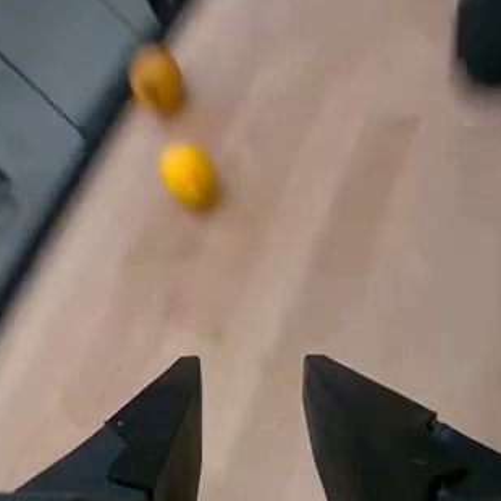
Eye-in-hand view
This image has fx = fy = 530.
(1) how wide the yellow lemon at pixel [186, 165] is? In centimetres, please.
Solution: 5.1
